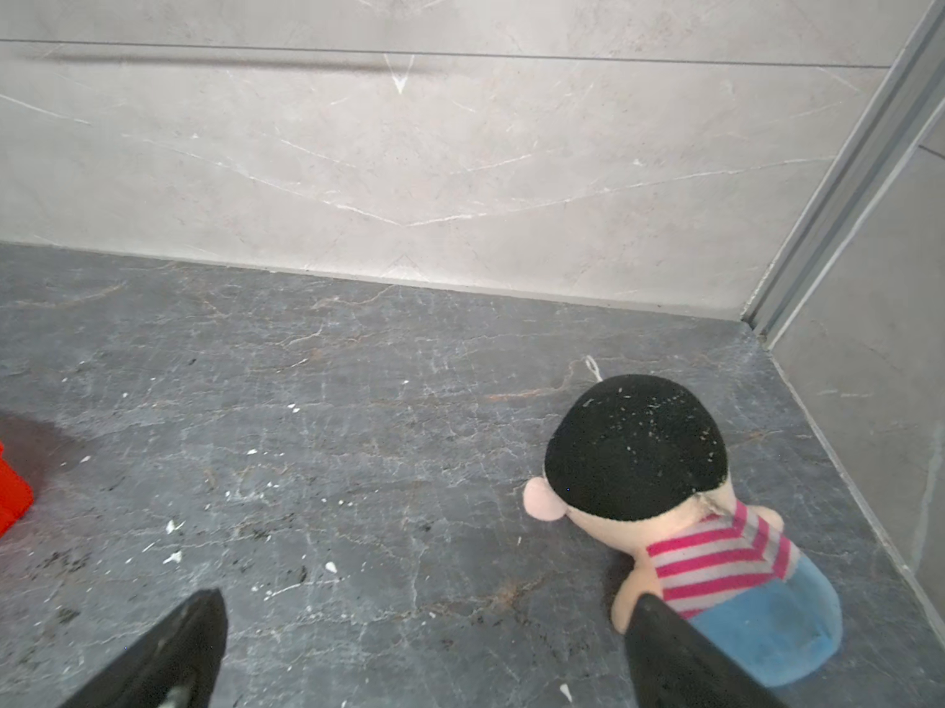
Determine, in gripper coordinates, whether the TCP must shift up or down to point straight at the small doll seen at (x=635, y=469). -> It's down.
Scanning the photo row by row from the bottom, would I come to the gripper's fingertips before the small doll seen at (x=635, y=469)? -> Yes.
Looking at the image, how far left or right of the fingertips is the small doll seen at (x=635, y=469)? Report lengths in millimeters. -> My estimate is 124 mm to the right.
